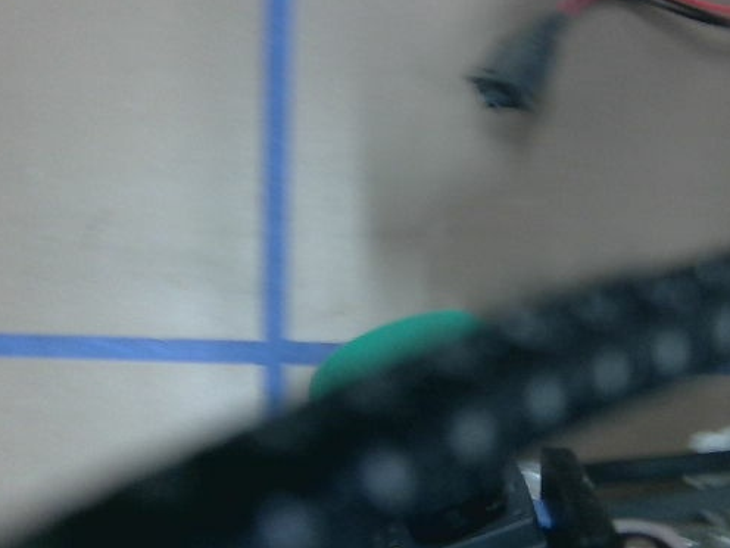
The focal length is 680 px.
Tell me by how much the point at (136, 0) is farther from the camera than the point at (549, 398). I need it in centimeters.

about 13.5 centimetres

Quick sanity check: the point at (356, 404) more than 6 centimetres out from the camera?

yep

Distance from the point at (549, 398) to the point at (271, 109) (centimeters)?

about 17.5 centimetres

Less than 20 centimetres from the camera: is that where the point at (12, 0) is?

nope

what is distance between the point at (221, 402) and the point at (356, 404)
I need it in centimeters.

about 18.7 centimetres

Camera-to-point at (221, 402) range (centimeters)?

about 28.0 centimetres

